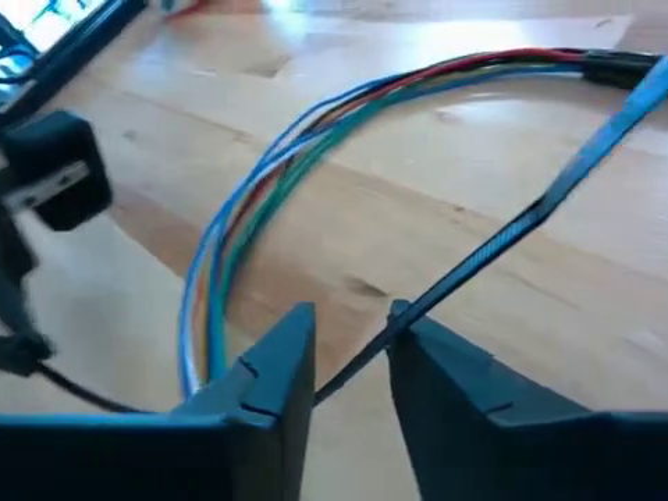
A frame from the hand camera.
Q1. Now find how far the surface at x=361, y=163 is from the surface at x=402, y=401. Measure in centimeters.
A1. Somewhere around 12.6 cm.

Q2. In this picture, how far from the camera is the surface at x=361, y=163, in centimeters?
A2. Roughly 19.9 cm from the viewpoint.

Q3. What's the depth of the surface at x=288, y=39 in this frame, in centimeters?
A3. Close to 27.5 cm.

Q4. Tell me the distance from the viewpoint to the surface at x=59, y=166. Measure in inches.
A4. Somewhere near 9.1 in.

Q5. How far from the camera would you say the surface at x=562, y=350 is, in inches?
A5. It's roughly 5.3 in from the lens.

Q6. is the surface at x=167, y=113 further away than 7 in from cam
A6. Yes

